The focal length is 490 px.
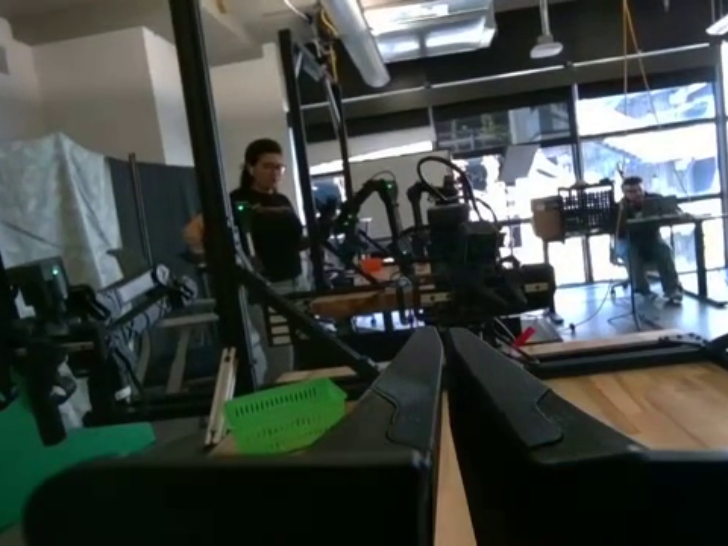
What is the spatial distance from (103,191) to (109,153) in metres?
0.63

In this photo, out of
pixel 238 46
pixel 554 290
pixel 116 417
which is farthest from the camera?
pixel 238 46

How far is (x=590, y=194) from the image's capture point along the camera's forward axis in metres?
4.00

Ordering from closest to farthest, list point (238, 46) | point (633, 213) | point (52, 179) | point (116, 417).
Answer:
point (116, 417)
point (52, 179)
point (633, 213)
point (238, 46)

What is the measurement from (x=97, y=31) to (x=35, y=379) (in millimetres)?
3981

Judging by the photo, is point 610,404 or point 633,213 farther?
point 633,213

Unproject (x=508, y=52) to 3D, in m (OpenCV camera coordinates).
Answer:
(1.353, -2.059, 4.502)

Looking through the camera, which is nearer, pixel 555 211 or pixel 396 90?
pixel 555 211

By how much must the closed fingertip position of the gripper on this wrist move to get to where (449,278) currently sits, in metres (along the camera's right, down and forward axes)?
(0.084, -0.012, 0.478)

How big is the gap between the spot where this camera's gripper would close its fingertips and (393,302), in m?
1.87

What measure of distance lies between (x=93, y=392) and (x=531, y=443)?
0.94 m

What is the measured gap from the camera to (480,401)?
0.08m

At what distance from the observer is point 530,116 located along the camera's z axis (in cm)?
450.2

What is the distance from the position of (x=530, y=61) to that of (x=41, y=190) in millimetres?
3992

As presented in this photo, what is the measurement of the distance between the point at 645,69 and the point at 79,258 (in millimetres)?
4651

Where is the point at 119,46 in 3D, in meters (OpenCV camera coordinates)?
(-1.833, -1.707, 3.856)

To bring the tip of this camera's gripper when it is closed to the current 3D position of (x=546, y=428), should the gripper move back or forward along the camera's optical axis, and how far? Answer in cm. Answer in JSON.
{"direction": "back", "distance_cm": 4.6}

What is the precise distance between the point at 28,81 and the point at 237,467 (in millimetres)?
4710

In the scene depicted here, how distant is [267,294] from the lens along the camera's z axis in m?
0.80

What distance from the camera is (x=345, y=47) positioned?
4274 millimetres

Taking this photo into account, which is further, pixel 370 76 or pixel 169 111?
pixel 370 76

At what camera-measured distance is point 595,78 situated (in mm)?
4308

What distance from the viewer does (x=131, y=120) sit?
3873 mm

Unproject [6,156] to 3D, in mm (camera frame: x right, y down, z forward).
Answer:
(-1964, -641, 2879)

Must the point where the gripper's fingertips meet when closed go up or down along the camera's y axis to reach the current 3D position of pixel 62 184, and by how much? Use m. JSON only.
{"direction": "up", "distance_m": 0.553}

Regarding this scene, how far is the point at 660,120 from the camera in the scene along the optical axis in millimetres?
4169

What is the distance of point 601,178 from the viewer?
432.0 centimetres
